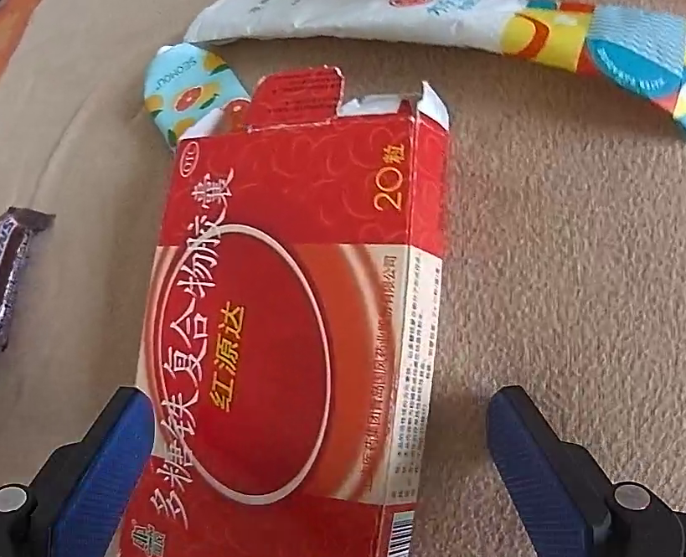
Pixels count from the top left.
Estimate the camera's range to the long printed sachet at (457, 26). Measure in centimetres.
13.1 cm.
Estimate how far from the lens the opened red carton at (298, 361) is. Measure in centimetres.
11.8 cm.
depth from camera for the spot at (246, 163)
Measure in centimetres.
13.8 cm.
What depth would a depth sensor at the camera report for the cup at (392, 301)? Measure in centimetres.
Cup not visible.
